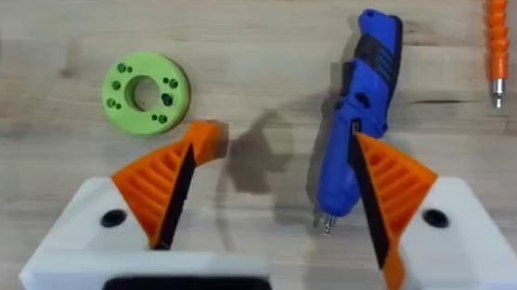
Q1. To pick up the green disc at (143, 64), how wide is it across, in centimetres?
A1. 9.1 cm

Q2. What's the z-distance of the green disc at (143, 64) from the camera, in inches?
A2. 14.0 in

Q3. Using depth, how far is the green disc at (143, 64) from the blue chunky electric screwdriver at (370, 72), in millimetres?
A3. 230 mm

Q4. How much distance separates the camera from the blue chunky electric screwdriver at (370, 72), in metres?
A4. 0.327 m

